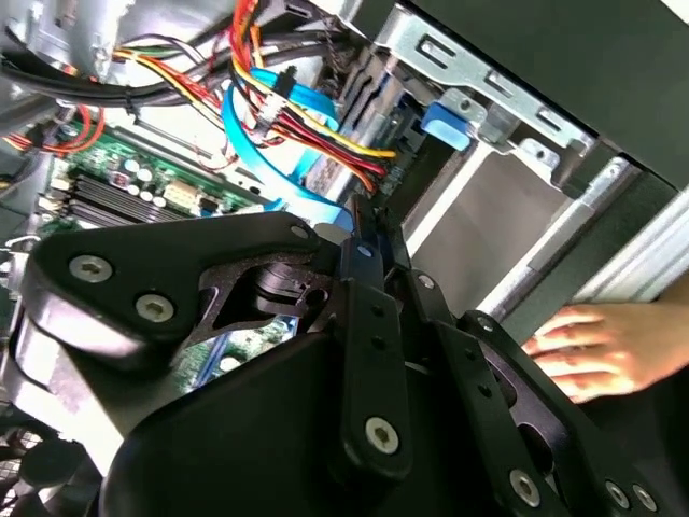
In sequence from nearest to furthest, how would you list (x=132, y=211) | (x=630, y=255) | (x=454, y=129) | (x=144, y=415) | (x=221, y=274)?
1. (x=144, y=415)
2. (x=221, y=274)
3. (x=454, y=129)
4. (x=132, y=211)
5. (x=630, y=255)

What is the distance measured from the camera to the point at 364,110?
19.3 centimetres

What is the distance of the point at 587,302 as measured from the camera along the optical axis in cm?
41.3

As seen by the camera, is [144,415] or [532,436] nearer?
[144,415]

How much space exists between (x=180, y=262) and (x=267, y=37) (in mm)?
161

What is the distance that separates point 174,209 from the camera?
1.013 ft

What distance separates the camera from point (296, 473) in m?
0.06

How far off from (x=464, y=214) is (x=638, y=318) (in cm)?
24.0

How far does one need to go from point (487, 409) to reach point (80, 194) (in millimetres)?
309

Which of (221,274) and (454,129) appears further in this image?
(454,129)

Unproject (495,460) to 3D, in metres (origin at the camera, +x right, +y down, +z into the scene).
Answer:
(0.025, 0.033, 0.068)

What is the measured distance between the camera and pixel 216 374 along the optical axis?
0.40 m

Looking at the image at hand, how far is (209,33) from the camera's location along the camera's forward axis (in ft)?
0.86

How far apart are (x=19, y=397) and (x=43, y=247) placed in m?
0.03

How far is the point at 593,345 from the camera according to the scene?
389 millimetres

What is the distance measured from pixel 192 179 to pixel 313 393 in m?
0.26

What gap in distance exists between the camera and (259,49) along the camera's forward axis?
20.4 cm

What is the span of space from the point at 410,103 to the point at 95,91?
0.17 meters

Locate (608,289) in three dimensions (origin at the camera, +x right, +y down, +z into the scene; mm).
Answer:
(254, 31, 403)

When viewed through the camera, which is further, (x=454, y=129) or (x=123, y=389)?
(x=454, y=129)

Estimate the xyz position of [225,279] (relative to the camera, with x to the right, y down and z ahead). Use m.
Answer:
(-0.026, 0.005, 0.093)

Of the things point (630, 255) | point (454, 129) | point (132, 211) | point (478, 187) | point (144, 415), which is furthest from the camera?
point (630, 255)

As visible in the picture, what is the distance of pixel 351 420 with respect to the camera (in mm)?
64
